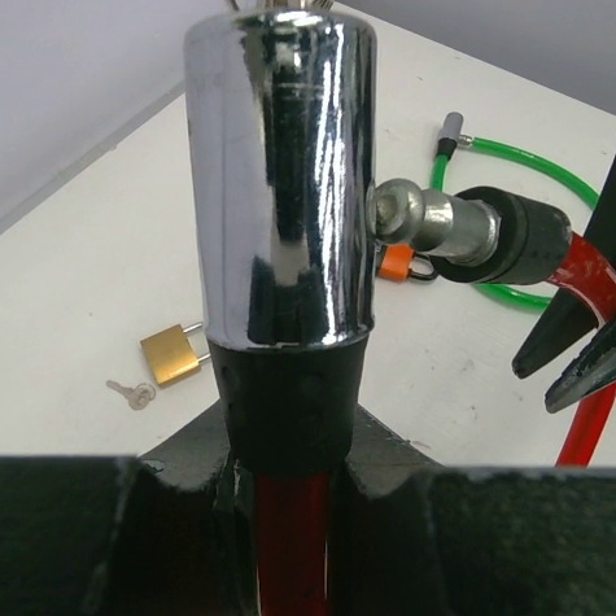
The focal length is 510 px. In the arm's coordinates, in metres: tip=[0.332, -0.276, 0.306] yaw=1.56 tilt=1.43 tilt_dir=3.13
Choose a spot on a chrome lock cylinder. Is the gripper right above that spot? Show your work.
Chrome lock cylinder: at (285, 177)
Going straight down, the gripper lands at: (302, 529)
Gap right in the image: about 0.001 m
Gap up in the image: about -0.017 m (measured parallel to the ground, though from here the point appears above the landing spot)
Image right, in the arm's axes = (cos(yaw), sin(yaw)) = (cos(1.56), sin(1.56)) = (0.011, 1.000)
Image up, in the arm's axes = (-sin(yaw), cos(yaw)) = (-1.000, 0.011)
Move = gap right * image right + gap up * image up = 0.001 * (0.011, 1.000) + (-0.017) * (-1.000, 0.011) = (0.017, 0.001) m
Goal = tip + move = (0.332, -0.276) + (0.017, 0.001) = (0.349, -0.275) m
Length of the move = sqrt(0.017^2 + 0.001^2) = 0.017 m
Lined up (within 0.02 m)? 0.017 < 0.02, so yes
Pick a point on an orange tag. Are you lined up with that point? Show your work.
Orange tag: at (396, 263)
Going straight down, the gripper lands at: (302, 529)
Gap right in the image: about 0.089 m
Gap up in the image: about 0.234 m
Image right, in the arm's axes = (cos(yaw), sin(yaw)) = (cos(1.56), sin(1.56)) = (0.011, 1.000)
Image up, in the arm's axes = (-sin(yaw), cos(yaw)) = (-1.000, 0.011)
Move = gap right * image right + gap up * image up = 0.089 * (0.011, 1.000) + 0.234 * (-1.000, 0.011) = (-0.233, 0.092) m
Goal = tip + move = (0.332, -0.276) + (-0.233, 0.092) = (0.099, -0.184) m
Length of the move = sqrt((-0.233)^2 + 0.092^2) = 0.251 m
Lined up (within 0.02 m)? 0.251 >= 0.02, so no
